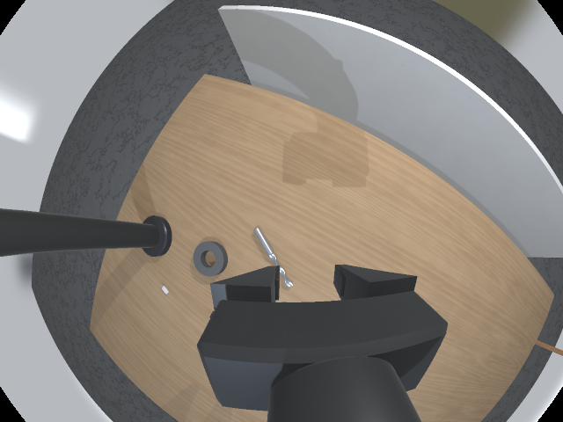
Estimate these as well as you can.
Does the drill bit at (271, 255) lie left or right of the jaws?
left
How much further along its pointing direction must the tool tip go to reach the level of the point at (417, 76)? I need it in inches.
7.3 inches
How far do I shift left or right to line up with the roll of tape at (202, 262)? I need it in inches.
left by 6.7 inches
Measure how far the point at (252, 214) is from the gripper's fingertips. I need it in inches.
9.5 inches
For the point at (417, 76), give the up-or-down offset from the gripper's boresight in the wrist image. I need it in inches.
up by 11.5 inches
Estimate how far the point at (417, 76) sits to the left or right of the gripper tips. I need it in inches.
right by 9.8 inches
How far ahead, along the approach direction, is the roll of tape at (202, 262) from the gripper fingers? I need it in inches.
7.9 inches
